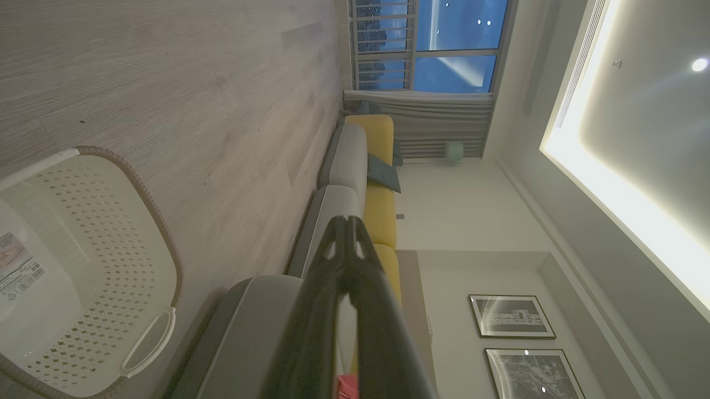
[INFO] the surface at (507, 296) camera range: 2.73 metres
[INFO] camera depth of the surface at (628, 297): 2.25 metres
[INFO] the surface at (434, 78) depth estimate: 4.28 metres
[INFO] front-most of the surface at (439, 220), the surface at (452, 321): the surface at (452, 321)
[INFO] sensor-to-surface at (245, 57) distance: 1.04 metres
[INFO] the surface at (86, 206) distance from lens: 0.41 metres
